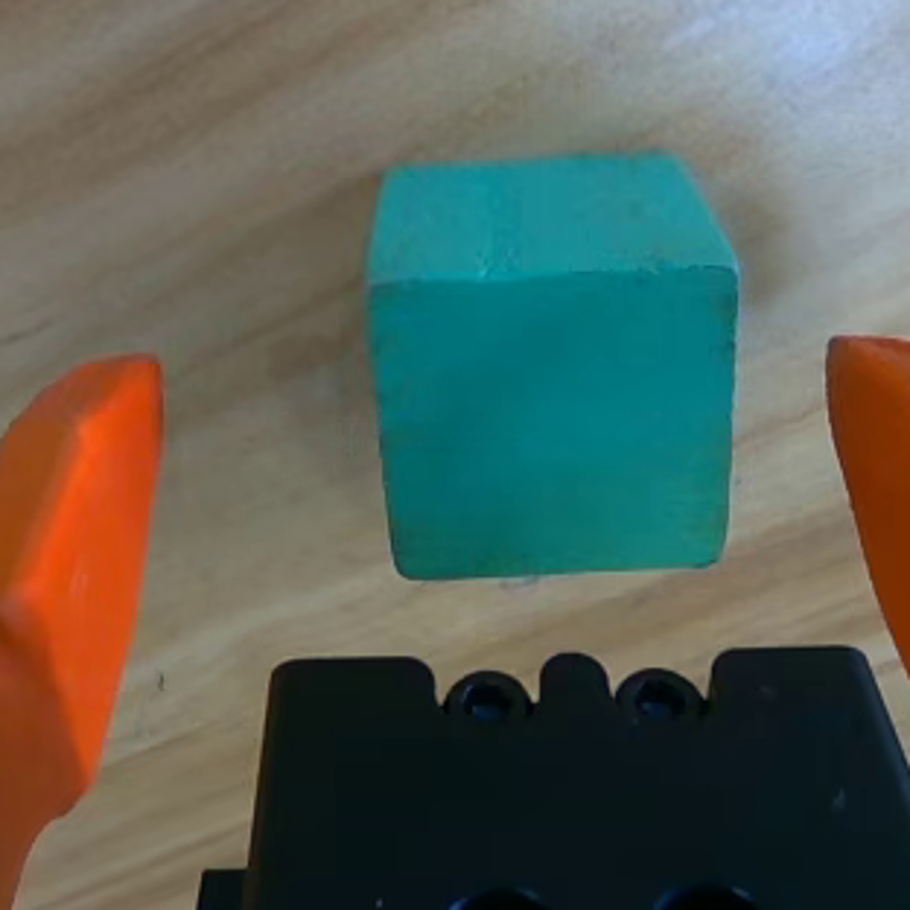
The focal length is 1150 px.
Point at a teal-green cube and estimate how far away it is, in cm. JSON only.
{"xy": [555, 296], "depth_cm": 12.4}
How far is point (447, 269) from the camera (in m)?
0.13
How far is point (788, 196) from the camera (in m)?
0.16
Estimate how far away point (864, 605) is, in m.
0.19
